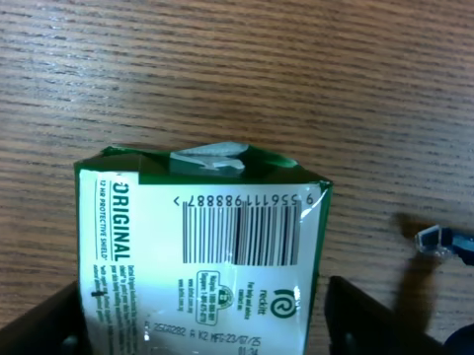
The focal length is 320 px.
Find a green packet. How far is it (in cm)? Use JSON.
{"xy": [201, 216], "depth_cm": 6.3}
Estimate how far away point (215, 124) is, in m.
0.091
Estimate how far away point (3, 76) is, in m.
0.086
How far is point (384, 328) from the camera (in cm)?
6.4
